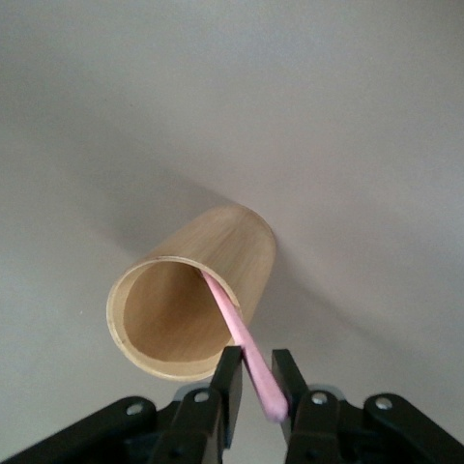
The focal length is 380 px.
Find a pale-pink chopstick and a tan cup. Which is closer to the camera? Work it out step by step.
Pale-pink chopstick: at (270, 395), depth ~ 12.4 cm
Tan cup: at (166, 324), depth ~ 25.5 cm
Depths: 12.4 < 25.5
Closer to the camera: pale-pink chopstick
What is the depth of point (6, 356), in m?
0.40
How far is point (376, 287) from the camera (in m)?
0.32
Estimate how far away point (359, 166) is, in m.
0.29
